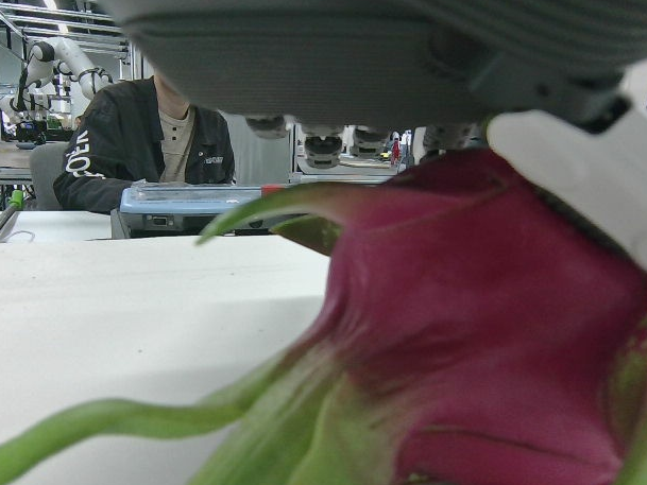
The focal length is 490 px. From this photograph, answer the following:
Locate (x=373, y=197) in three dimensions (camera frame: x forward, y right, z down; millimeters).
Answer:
(114, 12, -10)

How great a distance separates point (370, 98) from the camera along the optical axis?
0.086 meters

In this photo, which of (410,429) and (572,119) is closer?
(572,119)

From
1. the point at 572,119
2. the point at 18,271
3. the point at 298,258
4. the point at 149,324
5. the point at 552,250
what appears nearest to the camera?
the point at 572,119

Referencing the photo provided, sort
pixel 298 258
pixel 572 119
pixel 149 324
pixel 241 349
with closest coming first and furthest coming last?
1. pixel 572 119
2. pixel 241 349
3. pixel 149 324
4. pixel 298 258

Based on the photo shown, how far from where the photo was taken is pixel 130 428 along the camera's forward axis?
165mm

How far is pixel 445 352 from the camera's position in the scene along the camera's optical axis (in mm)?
111

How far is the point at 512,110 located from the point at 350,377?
71 millimetres

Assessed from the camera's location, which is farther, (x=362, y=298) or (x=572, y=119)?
(x=362, y=298)

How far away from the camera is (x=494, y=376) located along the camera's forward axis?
10.8cm

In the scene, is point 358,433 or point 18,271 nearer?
point 358,433

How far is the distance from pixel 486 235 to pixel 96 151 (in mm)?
1546

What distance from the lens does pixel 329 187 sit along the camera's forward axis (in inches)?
4.61

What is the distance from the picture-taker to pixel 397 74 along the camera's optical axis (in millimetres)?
81

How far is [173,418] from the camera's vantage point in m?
0.176

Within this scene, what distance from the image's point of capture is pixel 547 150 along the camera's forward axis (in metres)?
0.083

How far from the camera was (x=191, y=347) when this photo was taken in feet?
0.785

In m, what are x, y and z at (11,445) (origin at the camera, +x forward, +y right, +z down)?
(0.154, -0.099, 0.064)

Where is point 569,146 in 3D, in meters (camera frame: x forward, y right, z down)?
(0.080, 0.040, -0.016)

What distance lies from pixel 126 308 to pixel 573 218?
0.251 meters

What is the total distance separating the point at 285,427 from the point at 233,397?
0.062 meters

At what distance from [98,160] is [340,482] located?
5.004ft

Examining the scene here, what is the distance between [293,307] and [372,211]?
19.5cm
